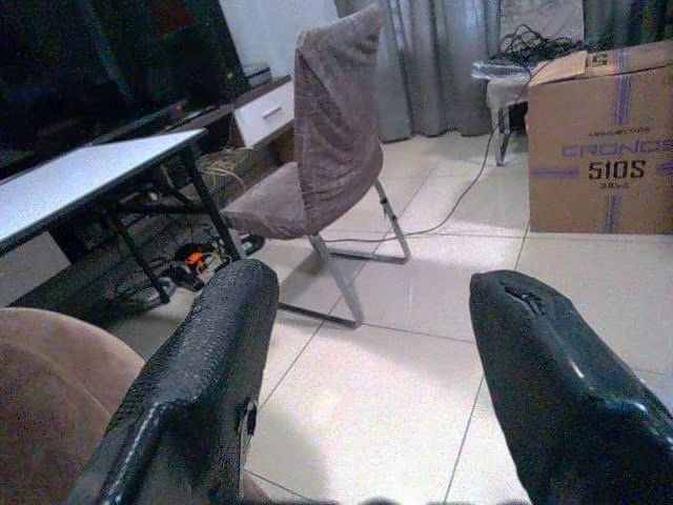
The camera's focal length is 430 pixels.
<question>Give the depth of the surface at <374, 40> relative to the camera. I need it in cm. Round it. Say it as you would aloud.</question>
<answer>one hundred eight centimetres</answer>
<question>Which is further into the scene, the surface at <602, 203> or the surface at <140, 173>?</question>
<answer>the surface at <602, 203></answer>
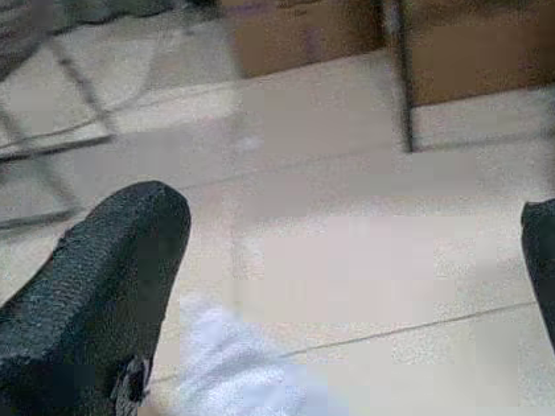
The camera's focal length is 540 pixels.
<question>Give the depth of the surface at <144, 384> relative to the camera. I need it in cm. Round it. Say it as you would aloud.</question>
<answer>eight centimetres</answer>
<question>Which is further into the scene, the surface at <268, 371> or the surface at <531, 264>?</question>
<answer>the surface at <268, 371></answer>
